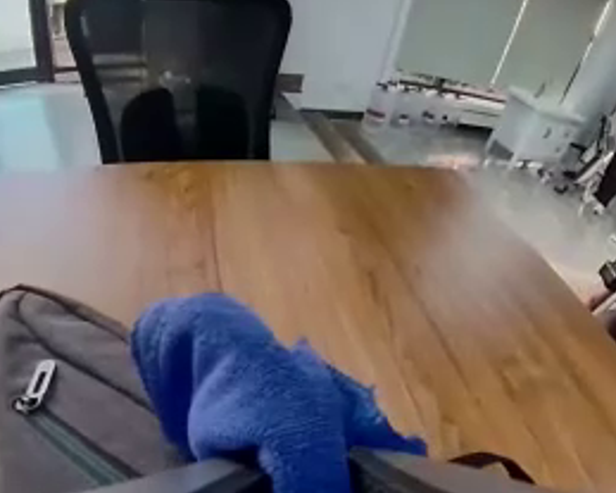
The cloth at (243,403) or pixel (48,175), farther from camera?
Pixel (48,175).
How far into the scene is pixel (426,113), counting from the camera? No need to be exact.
4014 millimeters.
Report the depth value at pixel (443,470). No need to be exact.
78 millimeters.
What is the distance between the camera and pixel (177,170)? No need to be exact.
559 millimeters.
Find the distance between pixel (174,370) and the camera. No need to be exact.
116 millimeters.
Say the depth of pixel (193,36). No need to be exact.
784 millimeters.
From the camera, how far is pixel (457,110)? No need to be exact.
4143 millimeters.
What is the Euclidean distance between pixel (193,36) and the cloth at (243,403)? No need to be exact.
916 millimeters.
